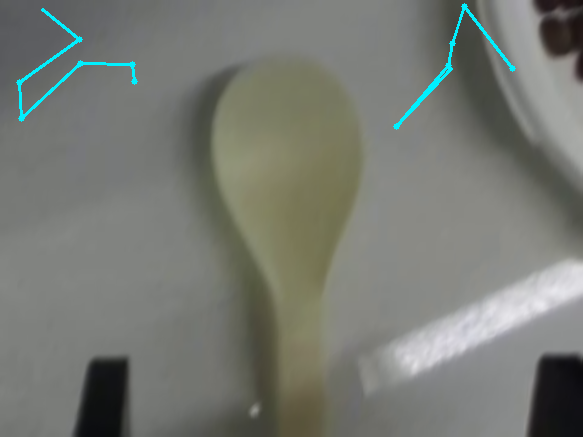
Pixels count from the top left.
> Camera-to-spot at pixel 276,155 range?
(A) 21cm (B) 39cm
(A)
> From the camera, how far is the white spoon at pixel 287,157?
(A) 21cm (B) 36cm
(A)
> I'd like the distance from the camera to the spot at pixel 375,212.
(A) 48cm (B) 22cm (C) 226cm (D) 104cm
(B)
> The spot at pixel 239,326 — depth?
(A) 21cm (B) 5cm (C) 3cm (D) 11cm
(A)
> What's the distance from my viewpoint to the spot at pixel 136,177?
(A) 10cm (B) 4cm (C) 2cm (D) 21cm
(D)
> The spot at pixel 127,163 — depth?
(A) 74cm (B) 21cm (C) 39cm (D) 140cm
(B)
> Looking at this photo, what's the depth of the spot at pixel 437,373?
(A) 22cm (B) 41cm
(A)
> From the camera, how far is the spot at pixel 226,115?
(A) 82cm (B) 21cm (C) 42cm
(B)
